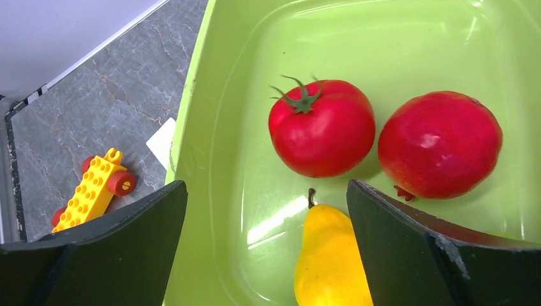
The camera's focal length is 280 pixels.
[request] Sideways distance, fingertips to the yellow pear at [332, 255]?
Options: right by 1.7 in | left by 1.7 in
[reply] right by 1.7 in
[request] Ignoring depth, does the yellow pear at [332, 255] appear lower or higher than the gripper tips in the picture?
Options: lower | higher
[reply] lower
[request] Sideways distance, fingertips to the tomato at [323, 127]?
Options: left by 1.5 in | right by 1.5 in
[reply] right by 1.5 in
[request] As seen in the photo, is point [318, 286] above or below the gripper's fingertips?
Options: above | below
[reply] below
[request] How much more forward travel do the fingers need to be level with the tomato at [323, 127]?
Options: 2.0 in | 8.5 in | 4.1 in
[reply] 2.0 in
